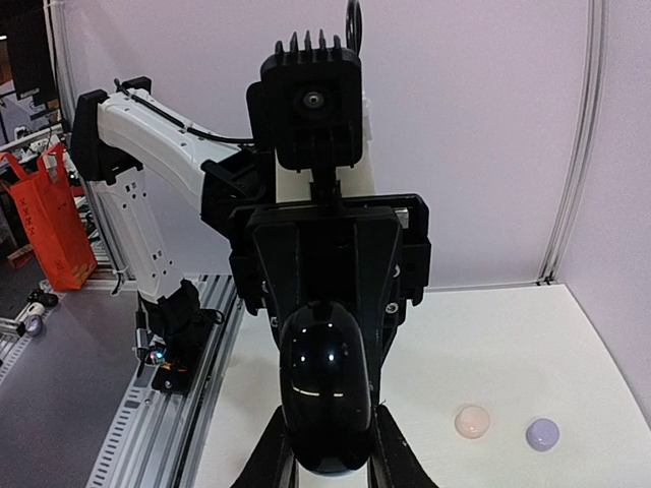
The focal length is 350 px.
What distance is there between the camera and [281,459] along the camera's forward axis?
2.59 inches

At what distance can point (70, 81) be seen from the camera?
52.2cm

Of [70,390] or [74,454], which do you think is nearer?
[74,454]

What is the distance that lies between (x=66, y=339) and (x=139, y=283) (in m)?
0.353

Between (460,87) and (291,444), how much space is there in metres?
0.601

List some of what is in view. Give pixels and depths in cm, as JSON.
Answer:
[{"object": "peach case", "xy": [473, 421], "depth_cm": 41.4}, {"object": "lavender case", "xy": [542, 434], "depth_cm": 36.8}]

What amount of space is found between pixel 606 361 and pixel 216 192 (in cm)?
67.8

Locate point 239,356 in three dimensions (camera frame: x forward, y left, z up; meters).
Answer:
(0.564, 0.151, -0.196)

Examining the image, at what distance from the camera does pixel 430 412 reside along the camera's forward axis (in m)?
0.450

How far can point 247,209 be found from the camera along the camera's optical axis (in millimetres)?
175

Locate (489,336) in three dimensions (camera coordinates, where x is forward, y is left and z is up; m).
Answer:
(0.562, -0.292, -0.167)

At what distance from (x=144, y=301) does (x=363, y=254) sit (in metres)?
0.449

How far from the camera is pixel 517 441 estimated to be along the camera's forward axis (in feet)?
1.259

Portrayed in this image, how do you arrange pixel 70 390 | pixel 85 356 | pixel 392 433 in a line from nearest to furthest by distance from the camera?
pixel 392 433 → pixel 70 390 → pixel 85 356

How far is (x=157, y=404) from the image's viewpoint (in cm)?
47.1

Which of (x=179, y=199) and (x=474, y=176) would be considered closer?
(x=474, y=176)

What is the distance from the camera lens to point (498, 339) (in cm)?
55.3

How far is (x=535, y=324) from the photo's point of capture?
22.40 inches
